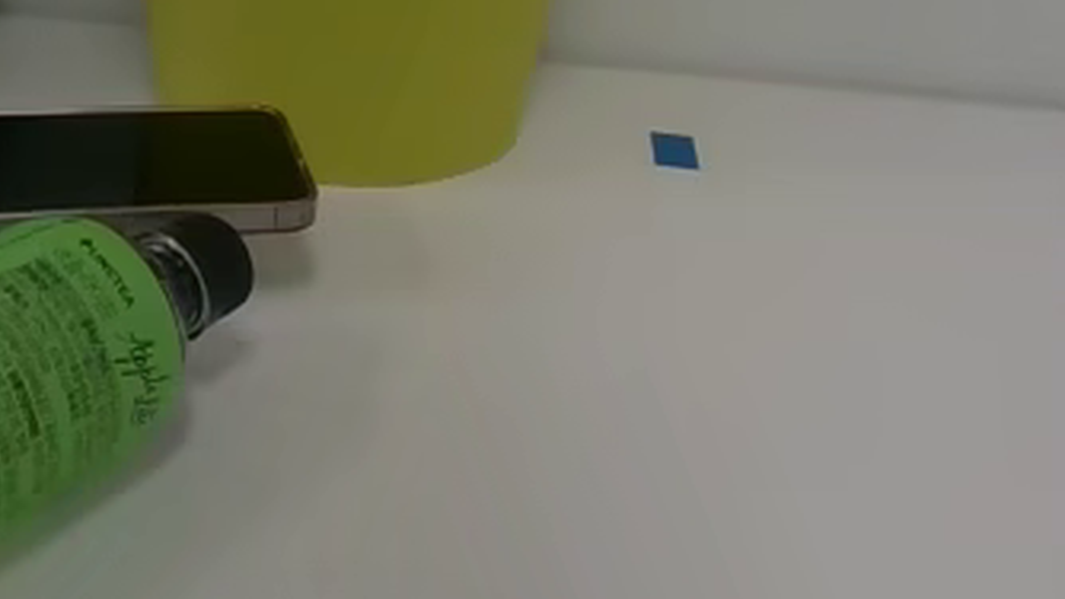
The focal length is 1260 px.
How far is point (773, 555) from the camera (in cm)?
31.6
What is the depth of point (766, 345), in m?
0.41
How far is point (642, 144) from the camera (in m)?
0.54
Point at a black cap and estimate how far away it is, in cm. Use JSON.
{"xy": [215, 253], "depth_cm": 34.3}
